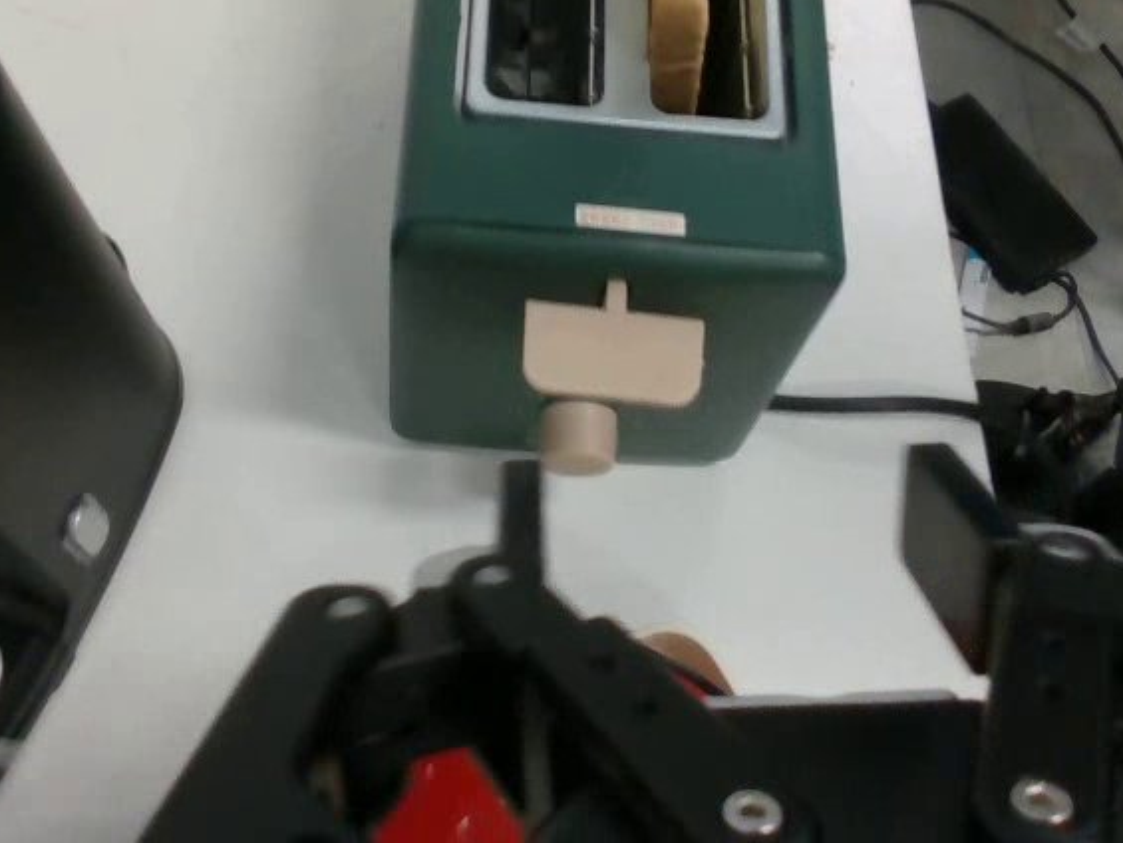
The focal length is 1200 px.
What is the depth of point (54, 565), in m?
0.377
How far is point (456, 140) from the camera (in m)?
0.334
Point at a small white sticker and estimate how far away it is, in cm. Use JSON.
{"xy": [593, 215], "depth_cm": 32.8}
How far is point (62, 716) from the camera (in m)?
0.408
